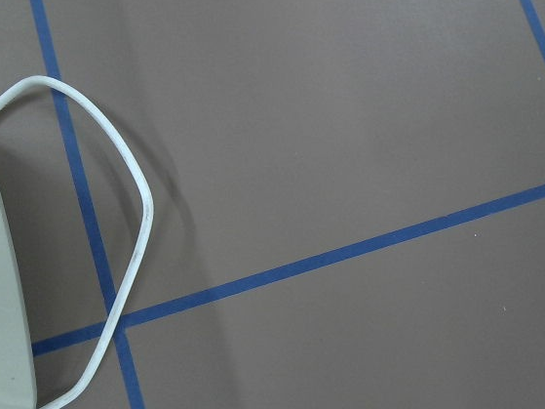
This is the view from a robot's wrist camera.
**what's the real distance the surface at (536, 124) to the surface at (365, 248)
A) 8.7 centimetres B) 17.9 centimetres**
B

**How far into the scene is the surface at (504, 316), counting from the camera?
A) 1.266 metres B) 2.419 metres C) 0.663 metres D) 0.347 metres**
D

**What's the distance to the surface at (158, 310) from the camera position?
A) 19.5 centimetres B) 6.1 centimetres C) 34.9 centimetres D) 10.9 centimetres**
C

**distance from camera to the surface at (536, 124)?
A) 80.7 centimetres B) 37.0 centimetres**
B

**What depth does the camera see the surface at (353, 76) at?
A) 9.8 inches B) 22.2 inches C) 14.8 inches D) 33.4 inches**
C

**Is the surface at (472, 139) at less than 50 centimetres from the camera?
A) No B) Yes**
B

